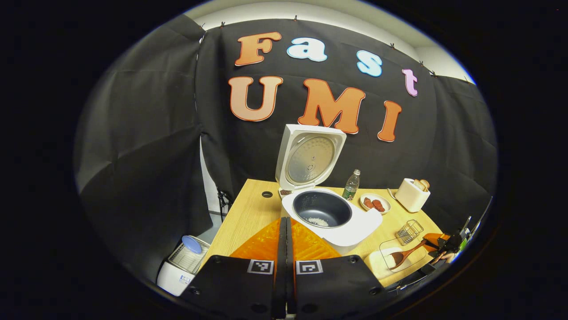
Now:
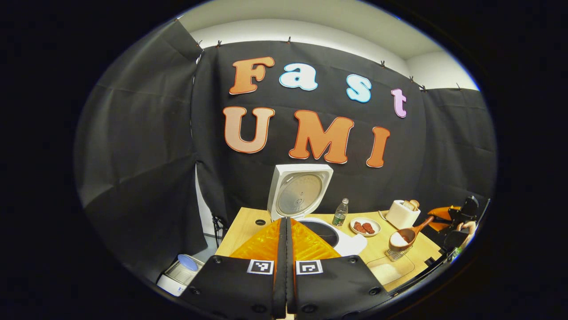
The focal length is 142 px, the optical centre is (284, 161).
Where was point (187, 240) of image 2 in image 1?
[191, 220]
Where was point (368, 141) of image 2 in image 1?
[379, 114]
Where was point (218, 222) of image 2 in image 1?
[223, 197]
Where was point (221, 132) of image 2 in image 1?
[227, 102]
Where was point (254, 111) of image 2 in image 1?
[262, 79]
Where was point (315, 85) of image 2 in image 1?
[324, 57]
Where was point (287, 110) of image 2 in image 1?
[296, 79]
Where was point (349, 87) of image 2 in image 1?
[359, 61]
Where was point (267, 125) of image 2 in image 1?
[275, 92]
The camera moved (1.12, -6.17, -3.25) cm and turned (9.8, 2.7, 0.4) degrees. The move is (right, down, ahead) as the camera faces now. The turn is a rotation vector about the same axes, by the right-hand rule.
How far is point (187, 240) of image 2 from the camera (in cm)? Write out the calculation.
Same point in image 1: (191, 220)
Lens distortion: too large to triangulate
Depth: about 71.7 cm
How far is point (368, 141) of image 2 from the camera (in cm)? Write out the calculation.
Same point in image 1: (379, 114)
Lens distortion: too large to triangulate
Depth: about 78.4 cm
